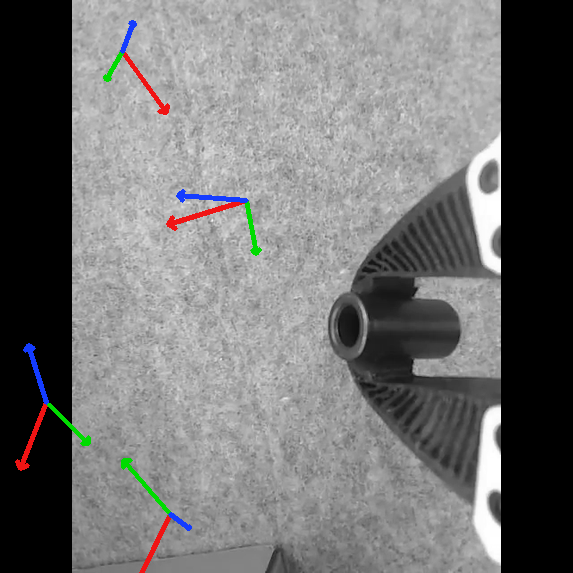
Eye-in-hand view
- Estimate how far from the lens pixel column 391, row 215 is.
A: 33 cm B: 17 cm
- B
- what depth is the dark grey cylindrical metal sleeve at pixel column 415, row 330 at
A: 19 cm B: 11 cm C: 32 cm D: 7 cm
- B
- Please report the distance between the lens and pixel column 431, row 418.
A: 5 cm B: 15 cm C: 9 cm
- C
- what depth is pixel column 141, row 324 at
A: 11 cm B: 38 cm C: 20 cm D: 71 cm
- C
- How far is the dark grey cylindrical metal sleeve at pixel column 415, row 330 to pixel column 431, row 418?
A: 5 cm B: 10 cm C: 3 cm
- C
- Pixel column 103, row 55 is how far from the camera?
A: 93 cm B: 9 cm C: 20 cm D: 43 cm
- C
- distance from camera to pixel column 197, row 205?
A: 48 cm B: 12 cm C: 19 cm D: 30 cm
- C
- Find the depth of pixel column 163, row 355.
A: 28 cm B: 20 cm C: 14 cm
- B
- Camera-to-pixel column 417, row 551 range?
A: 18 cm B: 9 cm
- A
